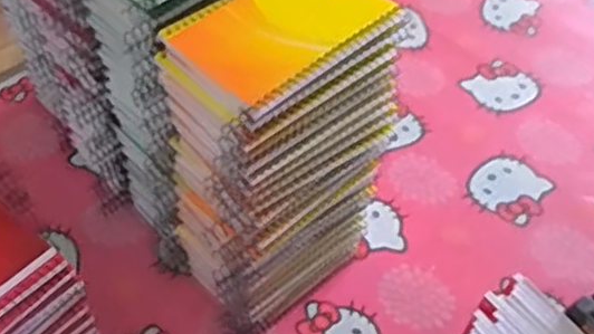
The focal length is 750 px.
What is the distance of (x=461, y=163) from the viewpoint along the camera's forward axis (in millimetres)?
787

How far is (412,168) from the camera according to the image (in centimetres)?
78.0

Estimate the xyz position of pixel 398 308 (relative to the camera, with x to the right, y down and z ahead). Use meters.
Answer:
(0.088, 0.125, 0.670)

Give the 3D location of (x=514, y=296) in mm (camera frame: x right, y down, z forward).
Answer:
(165, 100, 595)

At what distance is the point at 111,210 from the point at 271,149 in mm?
303

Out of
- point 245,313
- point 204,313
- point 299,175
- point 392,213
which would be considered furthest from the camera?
point 392,213

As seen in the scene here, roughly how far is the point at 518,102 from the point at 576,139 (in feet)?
0.238

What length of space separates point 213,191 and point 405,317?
0.921ft

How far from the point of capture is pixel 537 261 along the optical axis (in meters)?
0.718

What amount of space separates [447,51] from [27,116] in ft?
1.598

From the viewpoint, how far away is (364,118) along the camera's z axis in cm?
52.1

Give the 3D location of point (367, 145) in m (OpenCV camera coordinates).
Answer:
(0.050, -0.015, 0.544)

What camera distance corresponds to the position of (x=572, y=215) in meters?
0.757

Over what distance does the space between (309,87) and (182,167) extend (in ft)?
0.447

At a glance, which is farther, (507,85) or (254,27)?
(507,85)

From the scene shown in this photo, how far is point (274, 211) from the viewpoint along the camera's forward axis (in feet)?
1.684

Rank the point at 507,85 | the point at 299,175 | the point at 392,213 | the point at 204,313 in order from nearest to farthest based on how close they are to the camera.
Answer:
the point at 299,175
the point at 204,313
the point at 392,213
the point at 507,85

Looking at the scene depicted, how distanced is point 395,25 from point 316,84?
69 mm

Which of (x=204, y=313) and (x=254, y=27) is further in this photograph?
(x=204, y=313)

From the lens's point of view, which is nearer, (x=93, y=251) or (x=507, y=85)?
(x=93, y=251)

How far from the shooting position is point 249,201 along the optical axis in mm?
483

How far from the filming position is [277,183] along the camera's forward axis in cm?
49.3

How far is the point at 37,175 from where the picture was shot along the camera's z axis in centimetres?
73.9
